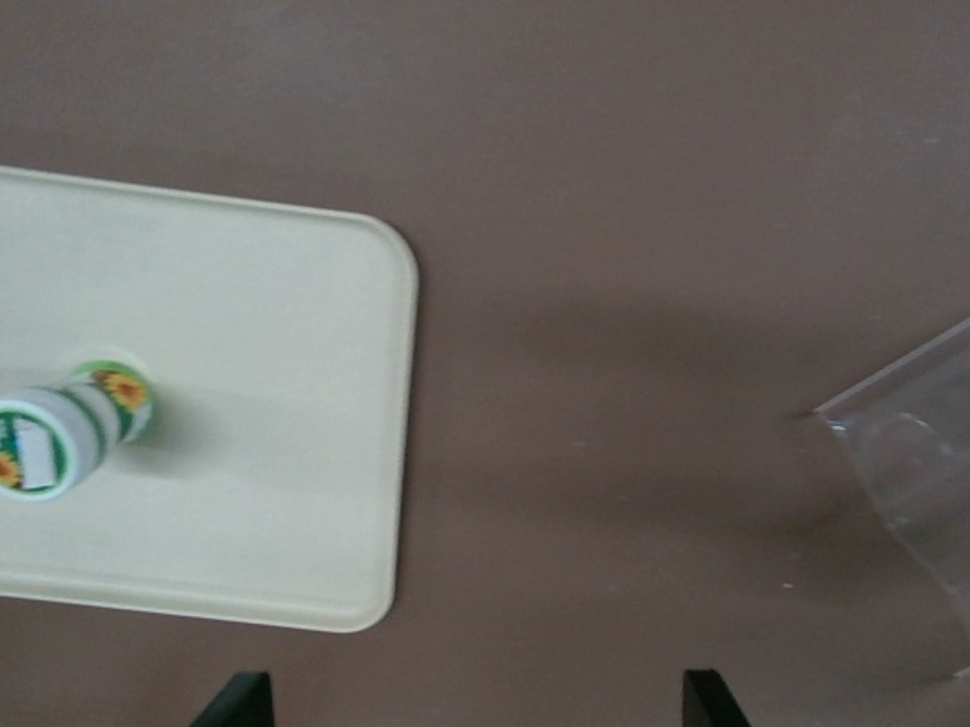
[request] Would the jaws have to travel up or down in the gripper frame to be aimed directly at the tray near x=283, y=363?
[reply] up
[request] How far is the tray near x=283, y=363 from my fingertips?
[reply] ~30.1 centimeters
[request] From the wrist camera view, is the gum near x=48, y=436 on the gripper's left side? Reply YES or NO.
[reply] YES
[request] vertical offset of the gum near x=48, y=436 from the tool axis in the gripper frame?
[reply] 3.0 centimeters up
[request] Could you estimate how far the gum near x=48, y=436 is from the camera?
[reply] ~33.7 centimeters
